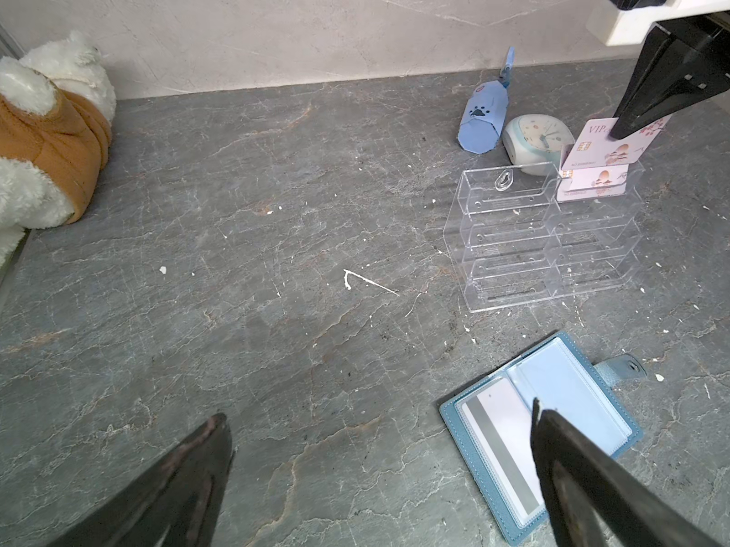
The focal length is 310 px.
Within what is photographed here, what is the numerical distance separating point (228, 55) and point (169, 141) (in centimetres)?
17.4

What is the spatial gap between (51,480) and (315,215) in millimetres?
316

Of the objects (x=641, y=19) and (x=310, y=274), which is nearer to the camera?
(x=641, y=19)

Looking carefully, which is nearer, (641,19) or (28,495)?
(641,19)

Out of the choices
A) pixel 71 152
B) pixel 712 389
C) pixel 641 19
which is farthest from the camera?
pixel 71 152

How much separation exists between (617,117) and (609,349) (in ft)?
0.711

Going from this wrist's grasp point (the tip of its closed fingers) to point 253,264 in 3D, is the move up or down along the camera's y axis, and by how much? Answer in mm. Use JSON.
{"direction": "up", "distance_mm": 57}

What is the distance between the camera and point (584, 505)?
3.10 inches

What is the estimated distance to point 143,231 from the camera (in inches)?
15.09

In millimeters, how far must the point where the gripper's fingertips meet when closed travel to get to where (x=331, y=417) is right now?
205

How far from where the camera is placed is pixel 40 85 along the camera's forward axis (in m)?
0.305

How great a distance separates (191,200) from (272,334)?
212 millimetres

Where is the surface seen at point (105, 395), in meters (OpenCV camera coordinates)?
(-0.232, 0.102, 0.297)

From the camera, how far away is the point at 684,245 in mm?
372

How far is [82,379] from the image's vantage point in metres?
0.303

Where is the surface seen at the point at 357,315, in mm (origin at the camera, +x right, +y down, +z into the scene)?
(-6, 41, 330)

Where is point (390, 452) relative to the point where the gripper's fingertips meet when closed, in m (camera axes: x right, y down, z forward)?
(0.018, 0.097, 0.174)

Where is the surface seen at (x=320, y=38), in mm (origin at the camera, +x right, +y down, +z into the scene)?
(-73, -374, 511)

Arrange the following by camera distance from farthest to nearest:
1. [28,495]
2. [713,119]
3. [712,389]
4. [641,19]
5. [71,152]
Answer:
1. [713,119]
2. [71,152]
3. [712,389]
4. [28,495]
5. [641,19]

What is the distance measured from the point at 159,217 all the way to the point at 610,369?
1.725ft

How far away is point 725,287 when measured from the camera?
0.343 metres

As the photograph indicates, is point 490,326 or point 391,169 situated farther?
point 391,169

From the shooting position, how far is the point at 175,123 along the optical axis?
47.9 cm

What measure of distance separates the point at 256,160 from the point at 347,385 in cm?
31.9

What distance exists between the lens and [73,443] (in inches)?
10.99

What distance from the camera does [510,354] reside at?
0.308 meters

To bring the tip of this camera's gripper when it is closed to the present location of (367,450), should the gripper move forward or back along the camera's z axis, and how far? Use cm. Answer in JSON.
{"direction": "forward", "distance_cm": 17.5}
